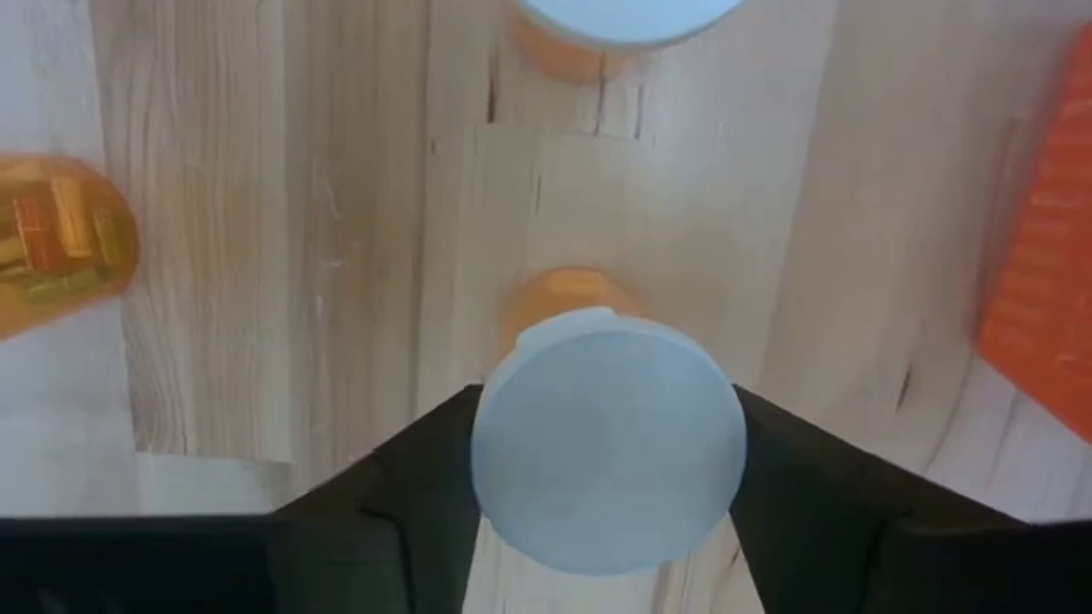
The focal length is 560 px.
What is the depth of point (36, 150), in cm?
13.4
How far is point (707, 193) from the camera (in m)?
0.143
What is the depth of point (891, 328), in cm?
15.5
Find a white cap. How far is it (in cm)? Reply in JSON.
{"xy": [608, 442], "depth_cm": 8.1}
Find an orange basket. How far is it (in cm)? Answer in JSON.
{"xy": [1036, 324], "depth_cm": 13.2}
